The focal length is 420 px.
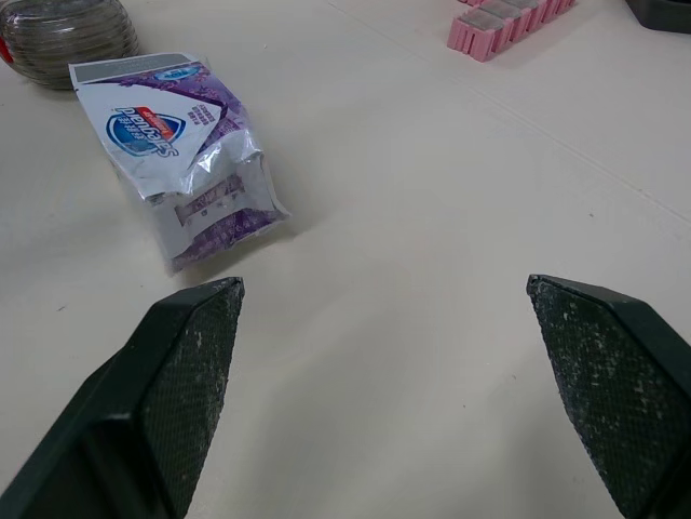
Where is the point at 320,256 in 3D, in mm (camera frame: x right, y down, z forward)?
(-12, -2, 182)

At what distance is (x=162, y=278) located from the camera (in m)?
0.17

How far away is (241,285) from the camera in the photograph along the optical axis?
4.13 inches

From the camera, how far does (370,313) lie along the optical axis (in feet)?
0.52

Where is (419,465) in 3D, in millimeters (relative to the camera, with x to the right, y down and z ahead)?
(21, 60, 122)

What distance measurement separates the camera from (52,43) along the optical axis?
0.743 feet

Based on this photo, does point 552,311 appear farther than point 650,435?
Yes

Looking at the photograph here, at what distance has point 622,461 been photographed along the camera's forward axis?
68 mm

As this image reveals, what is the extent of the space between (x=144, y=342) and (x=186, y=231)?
102 mm

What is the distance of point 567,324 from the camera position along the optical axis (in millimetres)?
85

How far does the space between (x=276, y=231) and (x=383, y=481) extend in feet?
0.38

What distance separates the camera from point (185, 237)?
16.1 centimetres

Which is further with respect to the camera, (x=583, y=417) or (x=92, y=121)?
(x=92, y=121)

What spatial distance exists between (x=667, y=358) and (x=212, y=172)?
0.479 ft

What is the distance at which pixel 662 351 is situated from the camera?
2.49 inches

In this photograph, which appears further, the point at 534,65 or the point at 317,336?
the point at 534,65

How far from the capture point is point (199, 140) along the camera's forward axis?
0.562ft

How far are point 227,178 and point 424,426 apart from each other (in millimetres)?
114

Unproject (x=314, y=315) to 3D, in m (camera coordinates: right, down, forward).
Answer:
(-0.012, 0.020, 0.158)

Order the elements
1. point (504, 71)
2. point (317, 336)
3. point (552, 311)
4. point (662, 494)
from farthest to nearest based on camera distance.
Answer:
point (504, 71)
point (317, 336)
point (552, 311)
point (662, 494)

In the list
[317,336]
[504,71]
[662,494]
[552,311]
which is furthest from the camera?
[504,71]

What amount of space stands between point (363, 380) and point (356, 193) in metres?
0.10

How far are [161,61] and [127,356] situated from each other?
199mm
